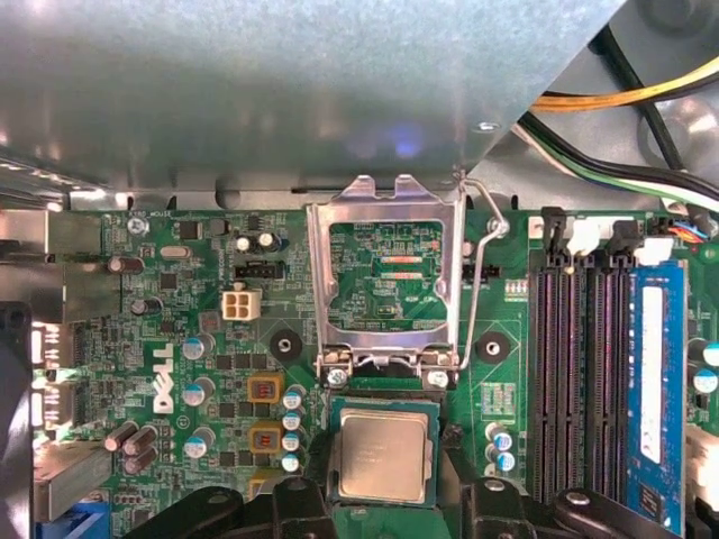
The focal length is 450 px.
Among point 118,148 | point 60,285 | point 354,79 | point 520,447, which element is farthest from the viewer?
point 520,447

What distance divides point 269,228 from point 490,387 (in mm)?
99

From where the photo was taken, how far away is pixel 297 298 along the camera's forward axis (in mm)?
164

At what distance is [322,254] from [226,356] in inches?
2.23

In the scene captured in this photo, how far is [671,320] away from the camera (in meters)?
0.13

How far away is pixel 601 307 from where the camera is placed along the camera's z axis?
0.15 metres

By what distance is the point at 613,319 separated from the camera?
151 millimetres

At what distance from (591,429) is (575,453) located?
1.0cm

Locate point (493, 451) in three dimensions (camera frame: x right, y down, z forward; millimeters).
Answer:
(49, 64, 160)

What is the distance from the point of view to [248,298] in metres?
0.15

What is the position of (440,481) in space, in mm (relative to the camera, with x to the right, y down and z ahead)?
(27, 67, 145)

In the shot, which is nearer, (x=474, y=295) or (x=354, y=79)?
(x=354, y=79)

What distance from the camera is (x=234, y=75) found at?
7.1 centimetres

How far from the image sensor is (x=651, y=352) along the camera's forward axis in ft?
0.45

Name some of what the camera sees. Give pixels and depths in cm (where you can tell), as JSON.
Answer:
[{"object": "cpu", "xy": [384, 455], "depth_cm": 15.3}, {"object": "green board", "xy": [170, 338], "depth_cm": 16.6}, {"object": "metal hold-down plate", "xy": [382, 282], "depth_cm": 16.2}, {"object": "wire lever", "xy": [476, 273]}]

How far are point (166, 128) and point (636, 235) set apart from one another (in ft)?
0.45

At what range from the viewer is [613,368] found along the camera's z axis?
15.2 cm

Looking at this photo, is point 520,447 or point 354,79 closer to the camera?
point 354,79
